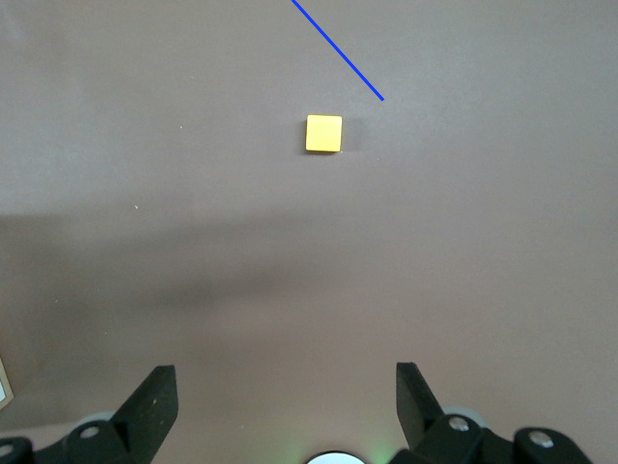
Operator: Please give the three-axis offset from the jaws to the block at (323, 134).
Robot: Right: 3.1 cm; up: 15.8 cm; forward: 40.1 cm
